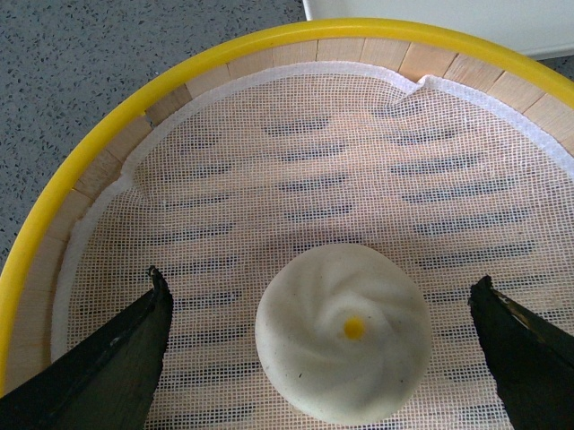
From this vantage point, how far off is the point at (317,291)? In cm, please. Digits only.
10.6
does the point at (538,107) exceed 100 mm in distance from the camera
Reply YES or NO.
YES.
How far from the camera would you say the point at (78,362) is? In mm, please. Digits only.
67
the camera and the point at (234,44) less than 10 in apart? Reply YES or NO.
YES.
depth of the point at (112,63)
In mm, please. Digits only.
204
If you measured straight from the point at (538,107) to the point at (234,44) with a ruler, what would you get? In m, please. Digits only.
0.112
